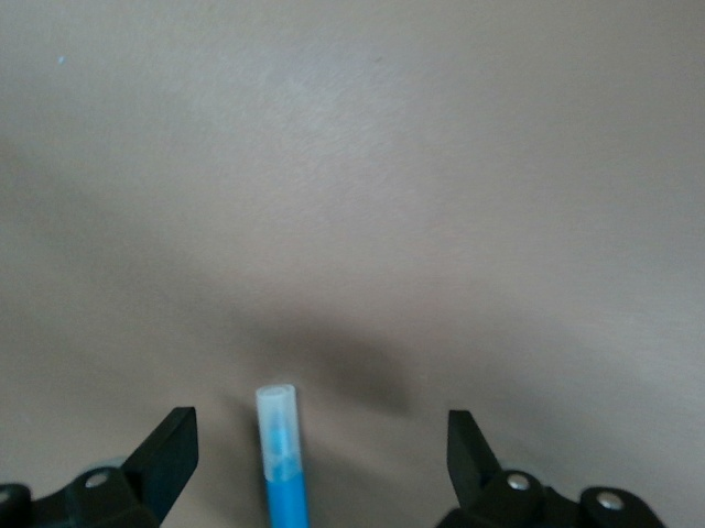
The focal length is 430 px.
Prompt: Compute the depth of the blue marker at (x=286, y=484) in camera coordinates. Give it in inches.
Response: 7

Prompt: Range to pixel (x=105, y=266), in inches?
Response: 7

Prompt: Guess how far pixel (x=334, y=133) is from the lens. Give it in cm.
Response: 17

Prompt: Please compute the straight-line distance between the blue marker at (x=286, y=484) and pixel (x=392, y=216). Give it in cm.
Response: 11

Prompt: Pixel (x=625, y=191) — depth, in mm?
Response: 160

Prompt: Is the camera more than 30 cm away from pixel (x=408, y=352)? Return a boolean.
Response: false

